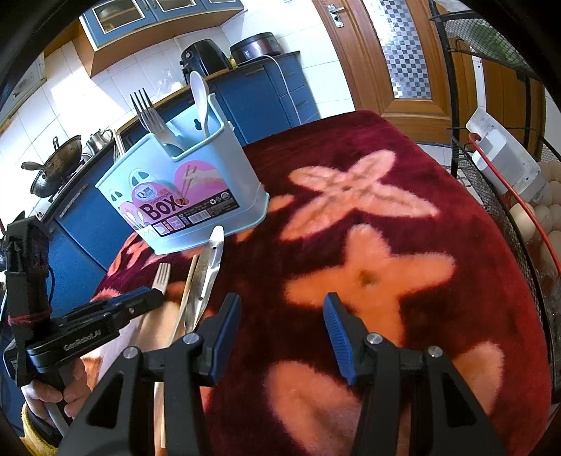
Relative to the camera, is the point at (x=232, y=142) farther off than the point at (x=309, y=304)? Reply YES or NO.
YES
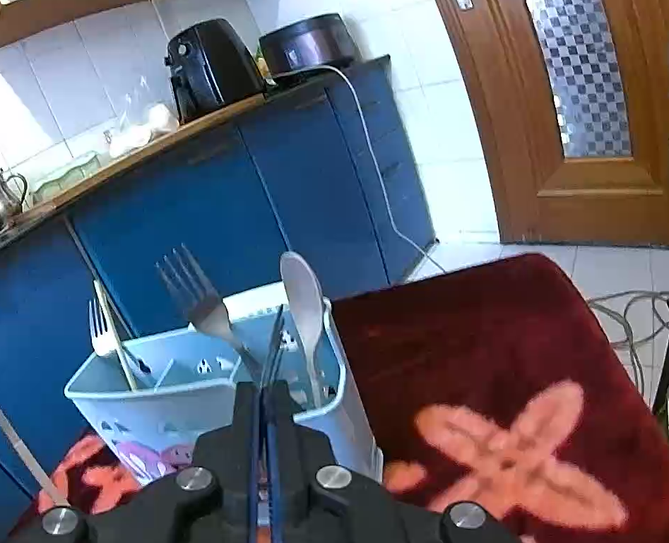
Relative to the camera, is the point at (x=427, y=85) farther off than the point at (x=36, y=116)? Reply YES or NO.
YES
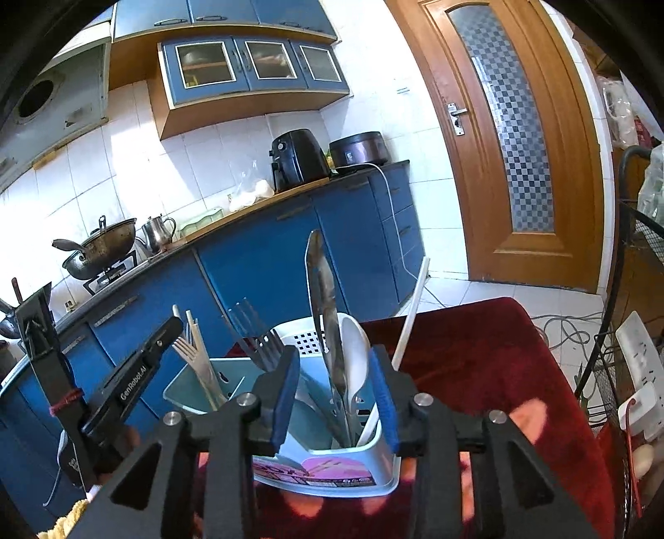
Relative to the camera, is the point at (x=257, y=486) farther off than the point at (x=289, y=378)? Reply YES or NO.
YES
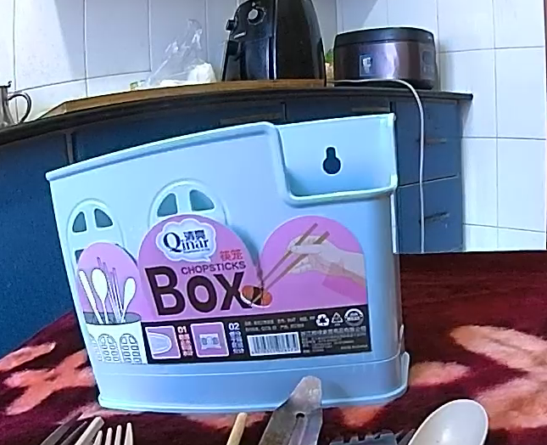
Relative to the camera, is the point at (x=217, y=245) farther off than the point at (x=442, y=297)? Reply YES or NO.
NO
